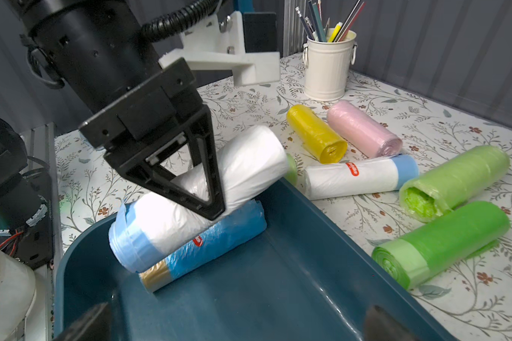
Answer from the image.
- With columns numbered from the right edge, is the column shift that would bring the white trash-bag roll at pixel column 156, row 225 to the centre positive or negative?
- Negative.
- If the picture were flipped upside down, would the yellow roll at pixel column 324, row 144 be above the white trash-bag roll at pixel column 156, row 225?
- No.
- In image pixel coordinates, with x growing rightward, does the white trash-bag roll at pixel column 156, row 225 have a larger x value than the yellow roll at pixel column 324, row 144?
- No.
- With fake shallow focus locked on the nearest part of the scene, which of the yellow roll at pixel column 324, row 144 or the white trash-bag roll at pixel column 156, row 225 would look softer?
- The yellow roll.
